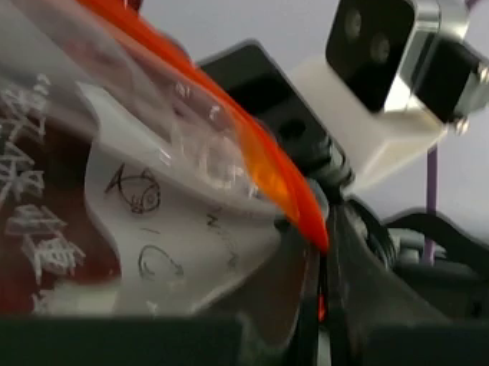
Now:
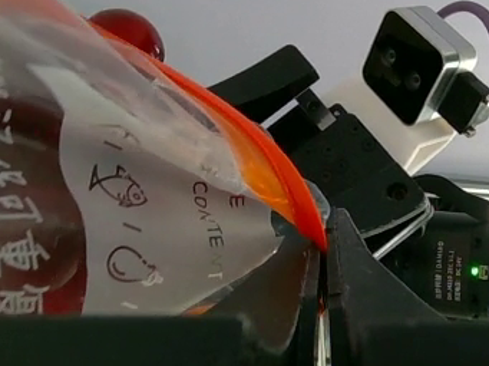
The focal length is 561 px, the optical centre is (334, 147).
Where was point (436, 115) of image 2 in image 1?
moved
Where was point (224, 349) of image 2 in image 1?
on the gripper
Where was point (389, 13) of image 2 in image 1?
moved
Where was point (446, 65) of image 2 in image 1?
moved
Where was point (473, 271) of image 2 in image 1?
out of view
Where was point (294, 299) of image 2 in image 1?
on the gripper
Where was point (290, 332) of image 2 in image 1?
on the gripper
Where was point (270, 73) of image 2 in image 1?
moved
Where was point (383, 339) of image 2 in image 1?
on the gripper
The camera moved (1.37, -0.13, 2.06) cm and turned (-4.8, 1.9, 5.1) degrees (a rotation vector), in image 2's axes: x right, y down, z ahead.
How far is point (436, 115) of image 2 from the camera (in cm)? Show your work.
In image 1: it moved, so can't triangulate
Depth ≈ 25.7 cm
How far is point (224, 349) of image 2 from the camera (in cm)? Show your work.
In image 1: it moves with the camera, so can't triangulate
Depth ≈ 3.4 cm
